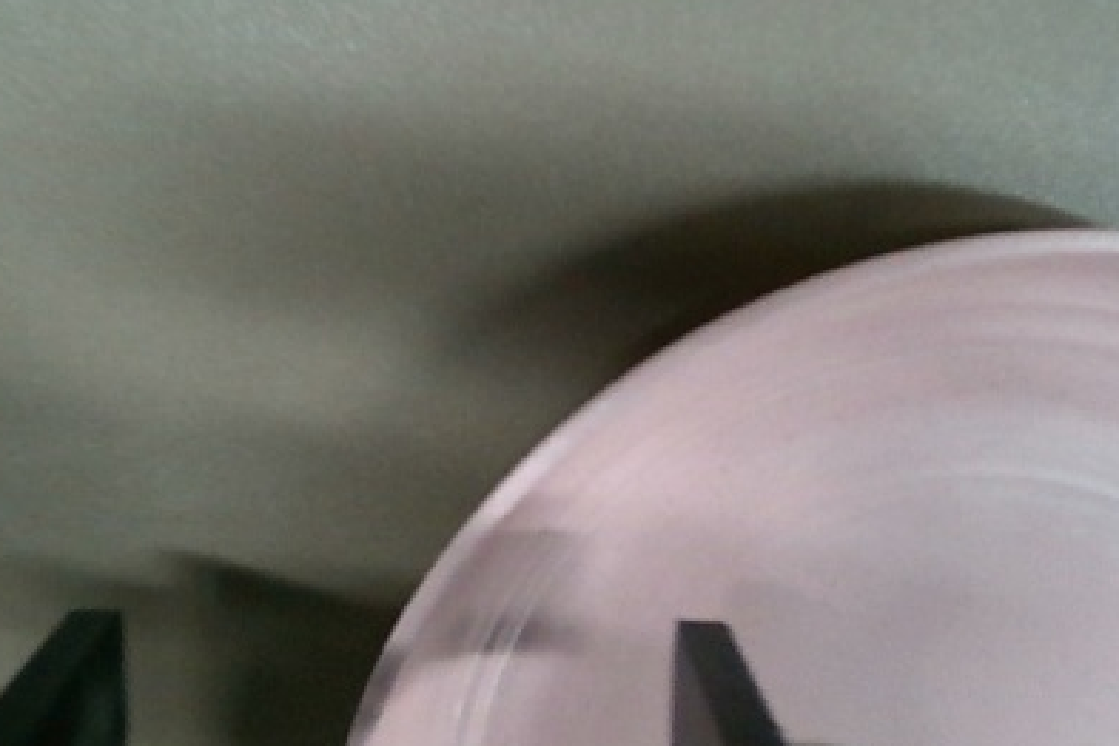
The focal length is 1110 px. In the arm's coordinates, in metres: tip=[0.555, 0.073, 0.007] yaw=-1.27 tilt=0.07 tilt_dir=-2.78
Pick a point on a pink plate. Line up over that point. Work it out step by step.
Pink plate: pixel (1012, 499)
Spot straight below the gripper: (398, 694)
Offset right in the picture: about 0.096 m
Offset up in the picture: about 0.025 m
Picture right, in the arm's axes = (cos(yaw), sin(yaw)) = (cos(-1.27), sin(-1.27)) = (0.296, -0.955)
Picture up, in the arm's axes = (-sin(yaw), cos(yaw)) = (0.955, 0.296)
Move = offset right * picture right + offset up * picture up = 0.096 * (0.296, -0.955) + 0.025 * (0.955, 0.296) = (0.052, -0.084) m
Goal = tip + move = (0.555, 0.073) + (0.052, -0.084) = (0.607, -0.011) m
Distance to move = sqrt(0.052^2 + (-0.084)^2) = 0.099 m
Already lined up (within 0.02 m)? 0.099 >= 0.02, so no
